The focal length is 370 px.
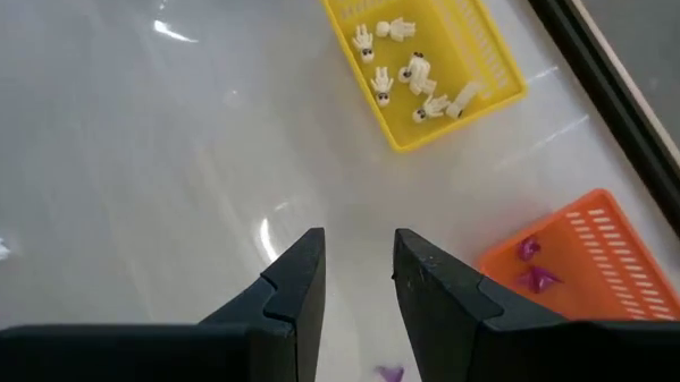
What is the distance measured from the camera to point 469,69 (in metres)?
0.32

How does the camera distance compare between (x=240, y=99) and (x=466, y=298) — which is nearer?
(x=466, y=298)

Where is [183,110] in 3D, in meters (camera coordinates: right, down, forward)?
(-0.145, -0.075, 0.337)

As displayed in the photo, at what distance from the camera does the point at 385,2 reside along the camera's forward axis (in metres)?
0.33

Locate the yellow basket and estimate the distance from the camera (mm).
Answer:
(419, 59), 319 mm

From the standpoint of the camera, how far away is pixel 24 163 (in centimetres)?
33.5

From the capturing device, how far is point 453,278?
77 mm

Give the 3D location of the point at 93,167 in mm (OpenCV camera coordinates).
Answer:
(-228, -22, 334)

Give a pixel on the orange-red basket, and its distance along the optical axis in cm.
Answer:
[586, 257], 31.8 cm

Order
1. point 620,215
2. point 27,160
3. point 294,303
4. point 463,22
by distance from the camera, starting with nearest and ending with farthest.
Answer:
point 294,303 < point 620,215 < point 463,22 < point 27,160

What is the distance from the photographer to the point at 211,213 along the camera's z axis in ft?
1.08

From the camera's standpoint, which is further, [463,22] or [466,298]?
[463,22]

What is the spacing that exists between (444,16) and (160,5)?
266mm

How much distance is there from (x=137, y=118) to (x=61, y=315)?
0.19m

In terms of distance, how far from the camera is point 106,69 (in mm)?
342

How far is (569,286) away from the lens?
0.32 meters

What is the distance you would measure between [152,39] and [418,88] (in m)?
0.25

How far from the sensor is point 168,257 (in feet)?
1.07

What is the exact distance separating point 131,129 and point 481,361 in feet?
1.18
